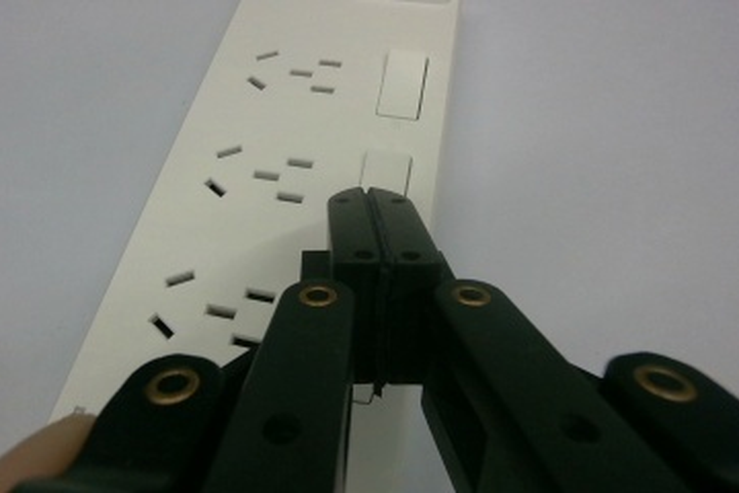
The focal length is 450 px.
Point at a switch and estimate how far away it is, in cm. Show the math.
Pixel: (386, 171)
Edges: (362, 167), (408, 174)
Apparent size = √((408 − 362)² + (174 − 167)²) = 47 px
Physical size ≈ 1.5 cm
Distance from the camera = focal length × physical size ÷ apparent size = 450 × 1.5 ÷ 47 = 14.4 cm
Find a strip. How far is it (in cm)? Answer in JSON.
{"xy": [239, 206], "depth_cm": 13.5}
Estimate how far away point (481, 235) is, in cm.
15.1
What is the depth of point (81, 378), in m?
0.112
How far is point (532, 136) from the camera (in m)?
0.169
